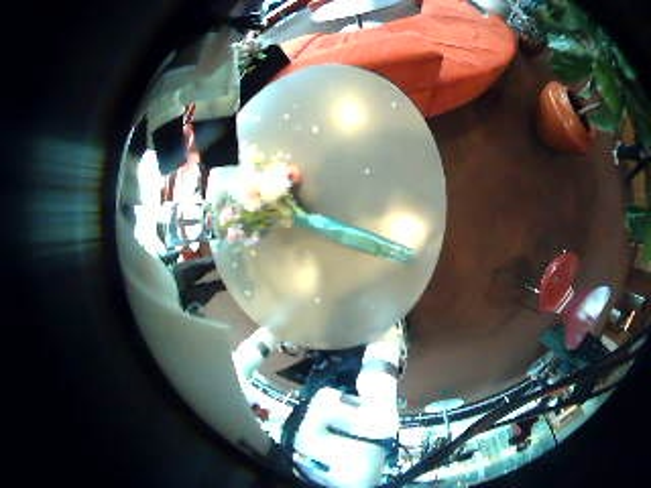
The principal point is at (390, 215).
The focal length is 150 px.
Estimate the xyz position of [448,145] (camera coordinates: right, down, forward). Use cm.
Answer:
(43.3, -52.0, 103.8)

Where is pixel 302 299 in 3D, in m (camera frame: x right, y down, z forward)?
(-0.243, 0.233, 0.348)

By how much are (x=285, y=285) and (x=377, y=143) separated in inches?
17.54

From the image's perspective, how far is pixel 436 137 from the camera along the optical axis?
104.4cm

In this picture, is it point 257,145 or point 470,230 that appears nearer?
point 257,145

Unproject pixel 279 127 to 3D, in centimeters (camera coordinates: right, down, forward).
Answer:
(-31.8, -25.2, 33.7)

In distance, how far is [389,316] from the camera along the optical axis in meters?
0.331

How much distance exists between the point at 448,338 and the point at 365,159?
1571 millimetres

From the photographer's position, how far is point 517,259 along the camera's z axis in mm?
1013

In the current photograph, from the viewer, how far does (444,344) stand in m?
1.092

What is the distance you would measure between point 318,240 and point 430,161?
1.023 feet

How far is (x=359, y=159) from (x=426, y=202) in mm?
174

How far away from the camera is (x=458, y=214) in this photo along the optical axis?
1.050 meters

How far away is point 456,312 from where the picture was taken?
1.073 meters

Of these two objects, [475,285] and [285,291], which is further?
[475,285]

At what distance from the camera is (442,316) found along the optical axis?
1.084m

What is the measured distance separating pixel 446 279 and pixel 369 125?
44.68 inches

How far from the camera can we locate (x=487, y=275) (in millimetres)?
1043

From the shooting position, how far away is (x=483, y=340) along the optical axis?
41.75 inches

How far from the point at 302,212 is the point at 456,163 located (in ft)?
3.492

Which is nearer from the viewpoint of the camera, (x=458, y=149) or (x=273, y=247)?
(x=273, y=247)
